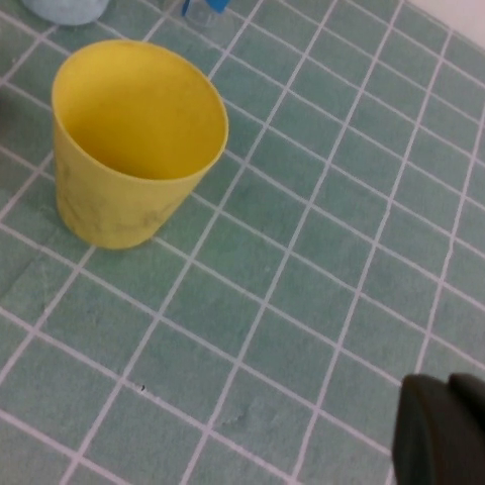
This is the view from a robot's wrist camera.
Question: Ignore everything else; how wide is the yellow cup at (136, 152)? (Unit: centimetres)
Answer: 7.8

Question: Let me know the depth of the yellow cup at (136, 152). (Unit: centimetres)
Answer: 34.2

